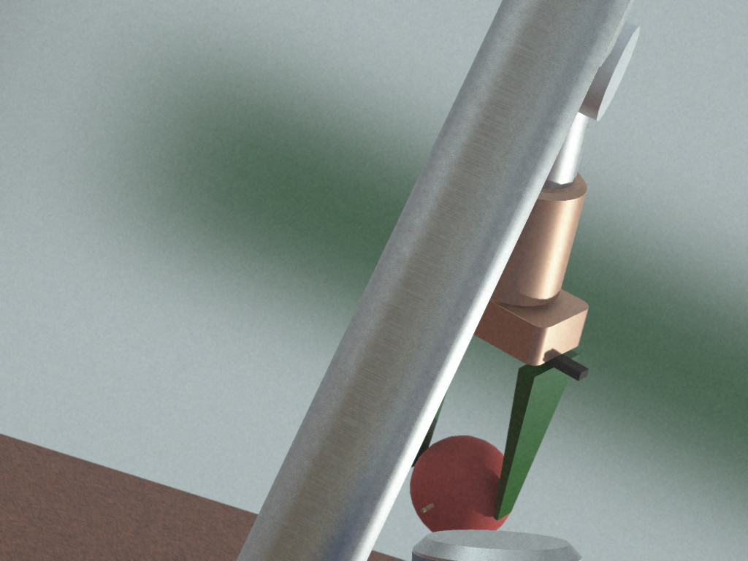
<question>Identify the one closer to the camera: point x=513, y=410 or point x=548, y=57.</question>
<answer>point x=548, y=57</answer>
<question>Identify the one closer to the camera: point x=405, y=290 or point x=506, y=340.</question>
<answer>point x=405, y=290</answer>
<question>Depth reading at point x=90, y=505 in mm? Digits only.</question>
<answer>4778</answer>
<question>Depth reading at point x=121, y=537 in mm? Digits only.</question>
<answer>4618</answer>
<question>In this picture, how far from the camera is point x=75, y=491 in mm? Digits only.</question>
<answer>4836</answer>
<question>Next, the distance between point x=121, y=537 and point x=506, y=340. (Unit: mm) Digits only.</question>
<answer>3703</answer>
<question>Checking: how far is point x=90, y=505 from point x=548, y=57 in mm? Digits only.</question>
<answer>4255</answer>
